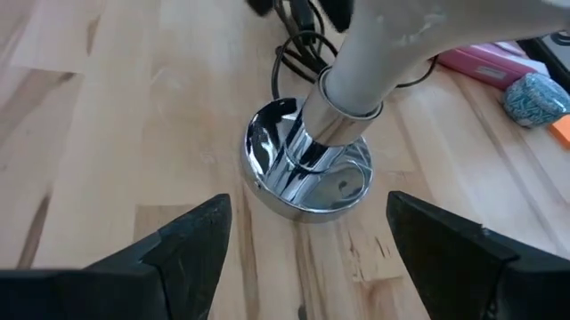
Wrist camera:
greater camera distance (the spot at pixel (258, 90), the spot at pixel (486, 98)):
the spot at pixel (486, 98)
range to the spot at pixel (215, 159):
20.2 centimeters
the spot at pixel (93, 80) depth (from camera):
20.6 centimeters
